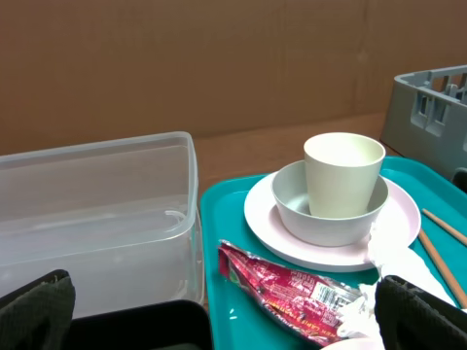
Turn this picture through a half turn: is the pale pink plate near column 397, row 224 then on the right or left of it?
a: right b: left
b: left

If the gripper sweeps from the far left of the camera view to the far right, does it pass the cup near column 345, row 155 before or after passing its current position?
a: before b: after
b: after

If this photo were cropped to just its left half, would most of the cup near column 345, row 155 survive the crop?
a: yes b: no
b: no

